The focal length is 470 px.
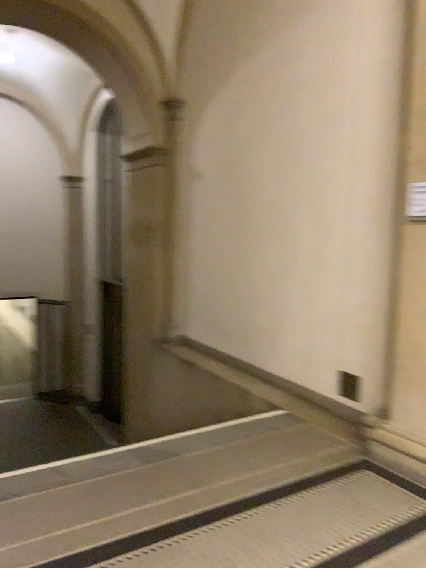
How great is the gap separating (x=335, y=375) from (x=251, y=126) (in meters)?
2.65

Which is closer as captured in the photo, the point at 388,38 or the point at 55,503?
the point at 55,503

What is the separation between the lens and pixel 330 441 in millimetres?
3414

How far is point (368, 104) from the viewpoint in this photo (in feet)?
11.8

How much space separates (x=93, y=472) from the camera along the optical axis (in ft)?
9.47

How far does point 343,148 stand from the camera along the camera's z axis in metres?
3.81

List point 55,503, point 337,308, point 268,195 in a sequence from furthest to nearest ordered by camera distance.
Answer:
point 268,195
point 337,308
point 55,503

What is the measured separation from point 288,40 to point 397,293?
8.64 feet

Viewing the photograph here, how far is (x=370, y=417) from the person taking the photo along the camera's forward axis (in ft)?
11.3

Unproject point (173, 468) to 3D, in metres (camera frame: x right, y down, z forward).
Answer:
(-0.26, 1.16, 2.96)

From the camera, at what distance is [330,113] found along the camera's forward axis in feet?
12.8

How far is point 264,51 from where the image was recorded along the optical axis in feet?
15.6

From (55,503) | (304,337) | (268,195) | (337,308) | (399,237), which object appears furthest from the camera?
(268,195)

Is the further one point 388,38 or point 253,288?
point 253,288

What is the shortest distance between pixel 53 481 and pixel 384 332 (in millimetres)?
2451

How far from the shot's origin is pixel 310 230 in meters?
4.15

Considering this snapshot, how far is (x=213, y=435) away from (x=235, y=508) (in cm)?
93

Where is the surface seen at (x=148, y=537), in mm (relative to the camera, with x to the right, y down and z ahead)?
(-316, 1232, 2289)

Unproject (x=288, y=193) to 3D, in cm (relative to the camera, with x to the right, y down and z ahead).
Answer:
(69, -83, 440)

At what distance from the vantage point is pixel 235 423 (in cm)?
365

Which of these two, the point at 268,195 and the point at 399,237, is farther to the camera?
the point at 268,195

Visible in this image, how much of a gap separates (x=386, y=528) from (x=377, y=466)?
68 centimetres

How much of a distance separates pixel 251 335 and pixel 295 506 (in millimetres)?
2463
